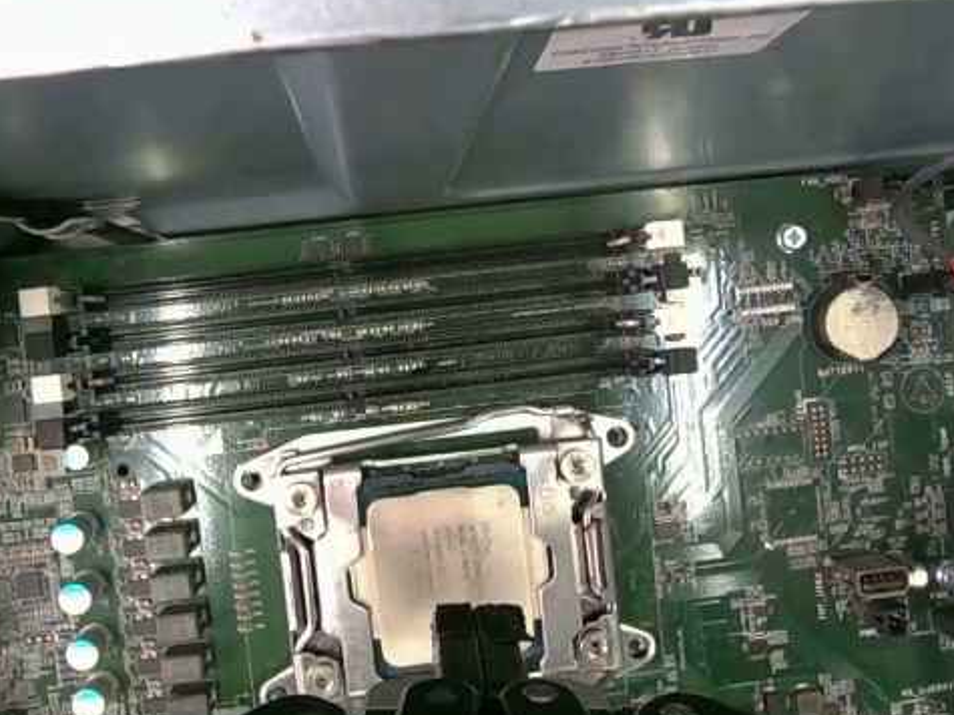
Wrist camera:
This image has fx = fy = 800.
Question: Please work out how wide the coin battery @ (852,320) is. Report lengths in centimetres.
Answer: 2.3

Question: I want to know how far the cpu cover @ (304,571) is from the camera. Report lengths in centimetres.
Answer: 19.8

